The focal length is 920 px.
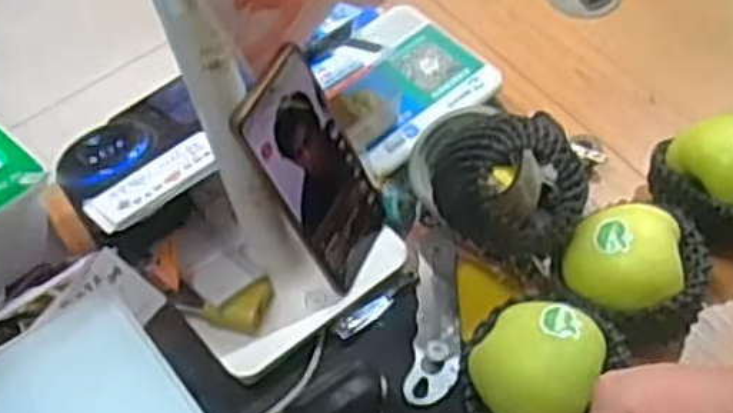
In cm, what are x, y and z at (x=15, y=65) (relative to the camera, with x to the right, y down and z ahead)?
(-74.2, -30.0, 194.0)

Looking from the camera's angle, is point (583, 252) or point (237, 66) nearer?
point (237, 66)

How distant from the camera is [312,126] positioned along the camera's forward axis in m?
0.575

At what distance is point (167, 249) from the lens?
618mm

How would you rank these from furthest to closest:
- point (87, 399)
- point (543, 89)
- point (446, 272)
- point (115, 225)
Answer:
1. point (543, 89)
2. point (446, 272)
3. point (115, 225)
4. point (87, 399)

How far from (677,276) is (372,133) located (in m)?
0.231

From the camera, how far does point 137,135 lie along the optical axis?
653 mm

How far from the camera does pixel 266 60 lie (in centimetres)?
54.4

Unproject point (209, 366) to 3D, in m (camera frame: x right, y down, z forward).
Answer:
(-0.105, 0.107, 0.622)

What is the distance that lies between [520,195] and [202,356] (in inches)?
9.78

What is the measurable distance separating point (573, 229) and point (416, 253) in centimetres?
12.0

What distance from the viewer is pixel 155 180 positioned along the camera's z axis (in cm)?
59.9

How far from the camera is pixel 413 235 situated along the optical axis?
2.235ft

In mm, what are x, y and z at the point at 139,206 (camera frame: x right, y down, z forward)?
(-142, 0, 579)

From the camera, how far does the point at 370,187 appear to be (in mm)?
637

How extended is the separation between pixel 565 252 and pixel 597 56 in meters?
0.244

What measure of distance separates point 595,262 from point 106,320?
0.304 meters

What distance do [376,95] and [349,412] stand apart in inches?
10.40

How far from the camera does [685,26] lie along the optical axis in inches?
31.28

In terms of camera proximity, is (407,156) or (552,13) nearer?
(407,156)

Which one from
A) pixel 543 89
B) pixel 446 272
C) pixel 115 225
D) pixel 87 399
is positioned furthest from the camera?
pixel 543 89

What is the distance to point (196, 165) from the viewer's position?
0.591 meters

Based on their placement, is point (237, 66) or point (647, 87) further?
point (647, 87)
